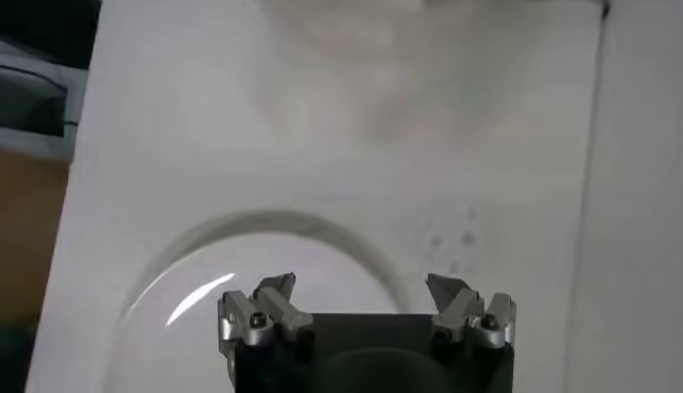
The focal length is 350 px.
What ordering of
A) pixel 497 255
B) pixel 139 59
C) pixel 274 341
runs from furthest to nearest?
pixel 497 255, pixel 139 59, pixel 274 341

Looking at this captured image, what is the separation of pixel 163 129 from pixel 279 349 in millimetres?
321

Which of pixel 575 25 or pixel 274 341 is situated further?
pixel 575 25

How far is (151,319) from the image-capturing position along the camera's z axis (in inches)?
13.83

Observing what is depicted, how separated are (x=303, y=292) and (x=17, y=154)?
110.5cm

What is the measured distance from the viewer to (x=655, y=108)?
0.366 meters

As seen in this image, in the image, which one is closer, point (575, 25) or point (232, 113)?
point (232, 113)

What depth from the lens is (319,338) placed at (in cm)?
15.0

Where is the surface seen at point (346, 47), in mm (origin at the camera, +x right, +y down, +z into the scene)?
(1, -174, 404)

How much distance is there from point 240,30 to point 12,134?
77.9 centimetres

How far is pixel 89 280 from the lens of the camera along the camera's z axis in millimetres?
360

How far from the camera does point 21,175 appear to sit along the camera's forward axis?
995 mm

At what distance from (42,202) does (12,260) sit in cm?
18.0

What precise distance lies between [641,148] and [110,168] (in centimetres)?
57.0

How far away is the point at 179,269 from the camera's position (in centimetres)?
35.3

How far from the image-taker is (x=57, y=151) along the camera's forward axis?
83.0cm

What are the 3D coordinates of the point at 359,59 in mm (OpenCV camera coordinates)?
(16, -161, 406)

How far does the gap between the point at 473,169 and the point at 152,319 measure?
39.0 cm

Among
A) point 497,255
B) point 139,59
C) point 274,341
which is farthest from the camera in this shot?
point 497,255

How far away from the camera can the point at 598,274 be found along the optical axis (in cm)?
40.3

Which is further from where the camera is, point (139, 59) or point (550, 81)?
point (550, 81)

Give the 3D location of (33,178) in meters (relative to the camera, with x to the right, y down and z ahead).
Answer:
(-0.900, -0.055, 0.999)

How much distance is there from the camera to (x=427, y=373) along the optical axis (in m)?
0.128
